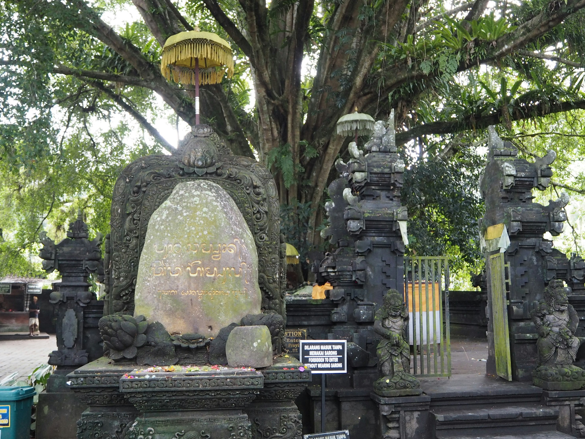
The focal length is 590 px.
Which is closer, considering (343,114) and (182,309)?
(182,309)

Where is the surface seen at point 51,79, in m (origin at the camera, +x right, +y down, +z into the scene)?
(-5.81, -3.38, 14.44)

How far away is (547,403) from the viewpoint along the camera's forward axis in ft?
21.1

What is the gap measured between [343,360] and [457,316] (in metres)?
7.81

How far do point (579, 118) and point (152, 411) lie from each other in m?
14.4

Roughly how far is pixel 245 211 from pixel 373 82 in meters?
6.17

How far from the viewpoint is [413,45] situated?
423 inches

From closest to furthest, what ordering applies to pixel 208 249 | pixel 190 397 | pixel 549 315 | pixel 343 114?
pixel 190 397, pixel 208 249, pixel 549 315, pixel 343 114

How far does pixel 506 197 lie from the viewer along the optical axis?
7.35 metres

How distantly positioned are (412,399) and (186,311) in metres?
2.51

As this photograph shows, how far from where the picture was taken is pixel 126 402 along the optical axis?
5.07 metres

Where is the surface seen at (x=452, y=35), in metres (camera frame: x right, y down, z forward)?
(2.89, -3.32, 10.48)

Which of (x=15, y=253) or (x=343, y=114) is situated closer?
(x=343, y=114)

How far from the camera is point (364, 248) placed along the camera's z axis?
6.76 metres

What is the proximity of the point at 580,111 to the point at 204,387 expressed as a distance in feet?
46.8

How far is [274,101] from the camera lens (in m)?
11.2

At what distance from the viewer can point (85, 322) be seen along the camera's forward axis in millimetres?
6502

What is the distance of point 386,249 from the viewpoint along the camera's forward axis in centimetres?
688

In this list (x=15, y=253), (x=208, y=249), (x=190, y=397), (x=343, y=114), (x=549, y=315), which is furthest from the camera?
(x=15, y=253)

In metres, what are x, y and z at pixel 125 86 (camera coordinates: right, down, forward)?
(-3.94, -3.15, 14.07)

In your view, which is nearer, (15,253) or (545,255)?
(545,255)

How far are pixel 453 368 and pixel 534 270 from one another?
1854mm

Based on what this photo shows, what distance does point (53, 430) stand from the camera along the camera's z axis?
631 cm
